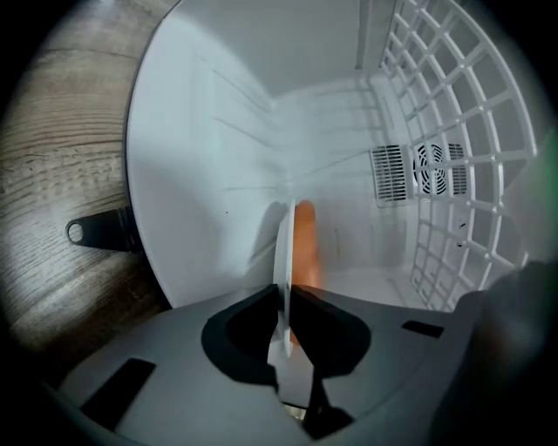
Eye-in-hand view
How far off is pixel (330, 152) from pixel (370, 164)? (Unit: cm) Return JSON. Answer: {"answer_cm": 6.3}
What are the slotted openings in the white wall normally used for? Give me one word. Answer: ventilation
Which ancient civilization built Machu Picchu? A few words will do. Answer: the Inca
How far apart are pixel (388, 170) and pixel (341, 127) in real space, point to point? (Unit: cm) Return JSON. Answer: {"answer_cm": 9.5}
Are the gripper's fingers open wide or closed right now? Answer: nearly closed
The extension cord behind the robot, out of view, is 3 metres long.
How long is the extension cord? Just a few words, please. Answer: 3 metres
How far is the spot seen at (339, 174) located from pixel (333, 131)? (Unit: cm) Return JSON. Answer: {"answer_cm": 6.8}
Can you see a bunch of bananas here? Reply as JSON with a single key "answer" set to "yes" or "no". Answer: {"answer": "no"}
